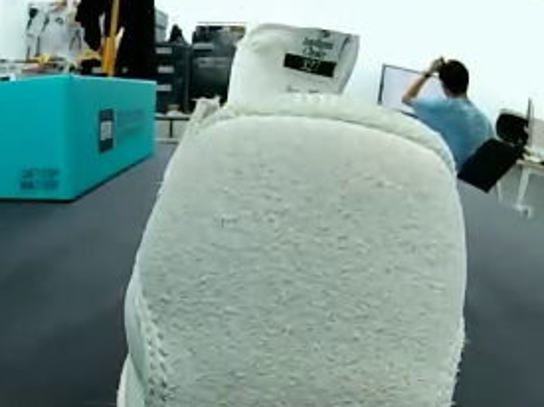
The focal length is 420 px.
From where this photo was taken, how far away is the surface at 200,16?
approx. 2.97 m
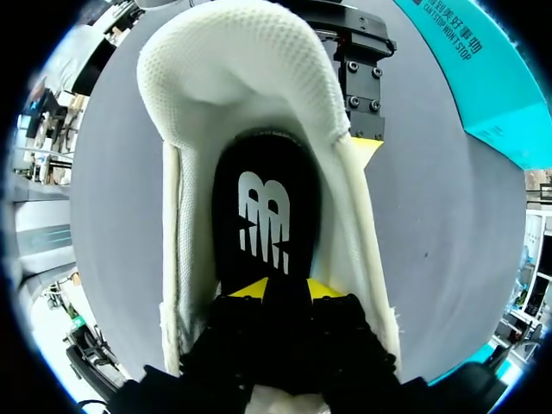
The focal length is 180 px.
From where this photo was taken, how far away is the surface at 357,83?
approx. 0.07 m
